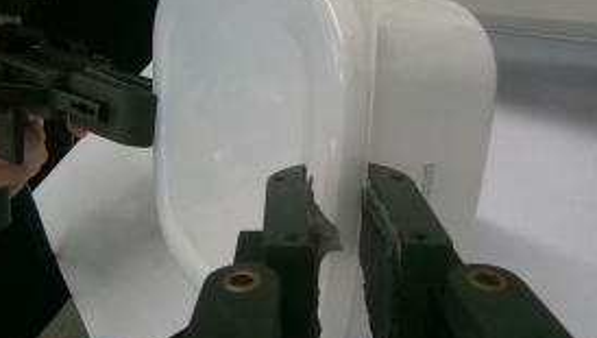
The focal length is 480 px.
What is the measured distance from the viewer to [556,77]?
0.747 ft

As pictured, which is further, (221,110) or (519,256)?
(519,256)

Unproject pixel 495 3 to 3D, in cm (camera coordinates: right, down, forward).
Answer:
(10.7, -8.9, 25.7)

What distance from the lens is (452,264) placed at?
0.074 metres

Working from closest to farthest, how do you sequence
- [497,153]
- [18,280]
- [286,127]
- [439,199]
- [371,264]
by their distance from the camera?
[371,264], [286,127], [439,199], [497,153], [18,280]

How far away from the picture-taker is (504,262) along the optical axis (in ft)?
0.630

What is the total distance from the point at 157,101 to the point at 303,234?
13.9 cm

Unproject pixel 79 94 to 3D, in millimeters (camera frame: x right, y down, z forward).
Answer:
(-91, -31, 196)

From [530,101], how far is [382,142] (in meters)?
0.144

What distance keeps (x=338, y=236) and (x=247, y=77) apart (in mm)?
67

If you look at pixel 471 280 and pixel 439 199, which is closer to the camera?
pixel 471 280

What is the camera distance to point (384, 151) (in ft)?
0.395

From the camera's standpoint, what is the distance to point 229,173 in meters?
0.163

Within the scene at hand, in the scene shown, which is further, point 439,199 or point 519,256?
point 519,256

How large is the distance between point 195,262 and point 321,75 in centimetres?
11.0

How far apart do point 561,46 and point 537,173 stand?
0.074 meters

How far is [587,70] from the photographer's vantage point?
0.723 ft

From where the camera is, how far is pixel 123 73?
0.709 ft

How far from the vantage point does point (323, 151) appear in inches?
3.95

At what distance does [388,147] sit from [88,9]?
41.64 inches

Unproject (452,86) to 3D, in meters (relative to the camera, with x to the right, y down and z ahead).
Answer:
(0.042, -0.023, 0.131)

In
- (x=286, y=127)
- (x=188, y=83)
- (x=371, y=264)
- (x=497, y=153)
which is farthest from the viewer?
(x=497, y=153)

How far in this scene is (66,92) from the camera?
0.194 metres
